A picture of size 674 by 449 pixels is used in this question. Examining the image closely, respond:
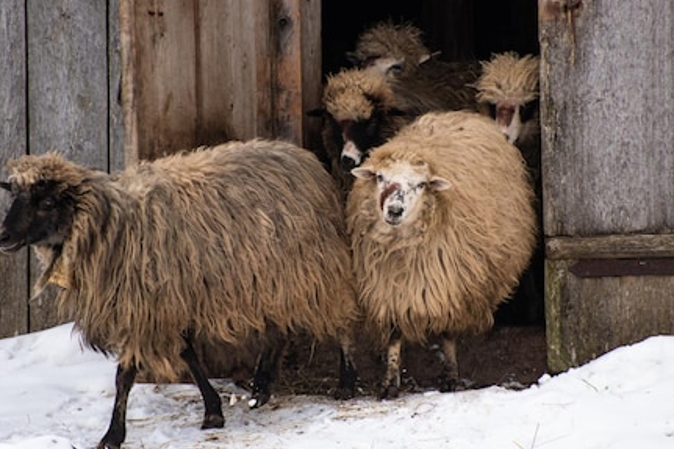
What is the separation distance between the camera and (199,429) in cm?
1145

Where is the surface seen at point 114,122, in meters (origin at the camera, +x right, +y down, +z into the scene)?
(-1.31, -0.60, 14.25)

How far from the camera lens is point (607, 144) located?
11.8 meters

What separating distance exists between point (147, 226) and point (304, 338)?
3.70 metres

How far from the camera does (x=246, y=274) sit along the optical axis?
11666 millimetres

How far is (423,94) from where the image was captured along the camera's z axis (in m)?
16.6

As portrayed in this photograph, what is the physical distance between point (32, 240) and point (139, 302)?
60 cm

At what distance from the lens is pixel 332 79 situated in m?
14.7

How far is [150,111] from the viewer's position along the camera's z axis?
12.6m

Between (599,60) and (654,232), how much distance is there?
915 millimetres

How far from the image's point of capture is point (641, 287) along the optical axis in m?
11.6

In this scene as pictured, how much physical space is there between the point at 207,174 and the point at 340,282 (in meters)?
1.04

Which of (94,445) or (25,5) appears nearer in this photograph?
(94,445)

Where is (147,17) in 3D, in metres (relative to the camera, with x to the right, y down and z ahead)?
(-0.98, -1.07, 12.52)

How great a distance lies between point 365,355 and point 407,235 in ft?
8.32

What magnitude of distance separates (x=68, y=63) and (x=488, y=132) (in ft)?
8.18

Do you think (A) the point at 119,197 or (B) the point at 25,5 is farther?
(B) the point at 25,5

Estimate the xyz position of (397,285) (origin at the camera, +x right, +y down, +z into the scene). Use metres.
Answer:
(0.32, 0.32, 12.51)

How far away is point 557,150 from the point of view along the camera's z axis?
39.8ft

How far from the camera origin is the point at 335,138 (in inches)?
572
